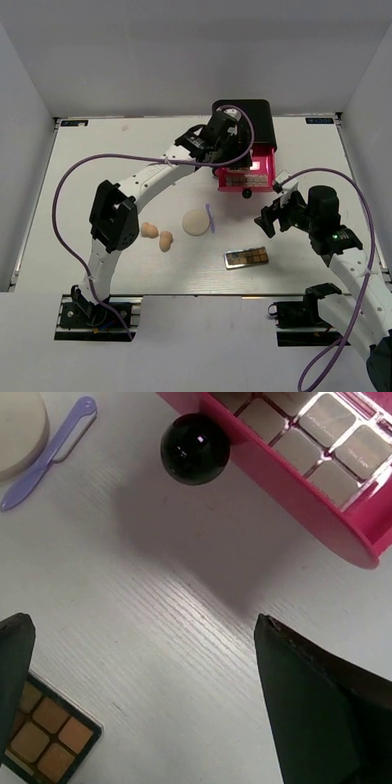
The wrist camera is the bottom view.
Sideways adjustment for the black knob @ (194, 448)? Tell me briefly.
Approximately 2.0 cm to the right.

